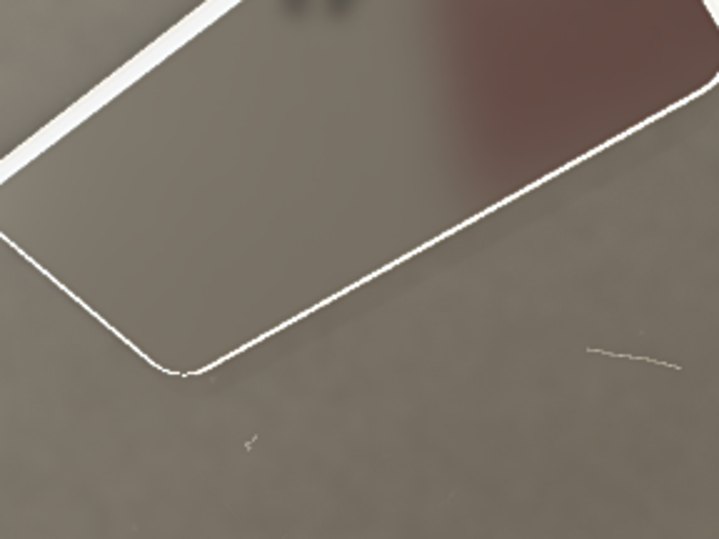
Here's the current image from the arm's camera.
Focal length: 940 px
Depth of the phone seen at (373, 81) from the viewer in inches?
around 6.9 inches
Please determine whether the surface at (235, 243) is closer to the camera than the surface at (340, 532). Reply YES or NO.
YES
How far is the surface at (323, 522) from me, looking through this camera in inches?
around 10.8 inches
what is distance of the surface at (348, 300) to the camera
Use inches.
around 8.7 inches
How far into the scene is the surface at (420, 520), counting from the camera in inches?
around 10.8 inches
